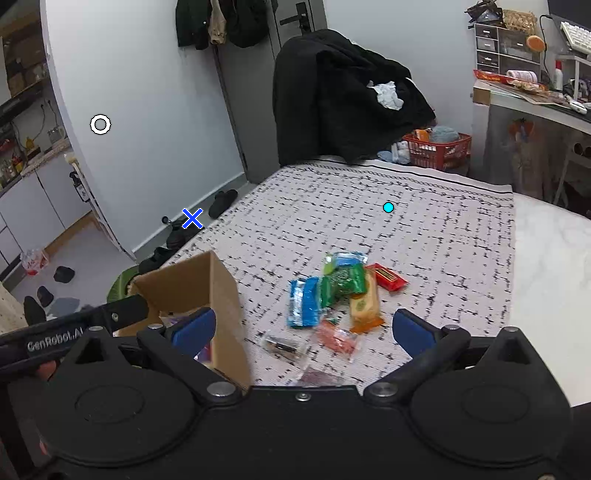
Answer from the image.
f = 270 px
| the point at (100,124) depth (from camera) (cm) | 97.9 |
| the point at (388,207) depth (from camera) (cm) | 53.7 |
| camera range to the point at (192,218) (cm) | 157.7 |
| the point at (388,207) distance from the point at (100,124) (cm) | 133.8 |
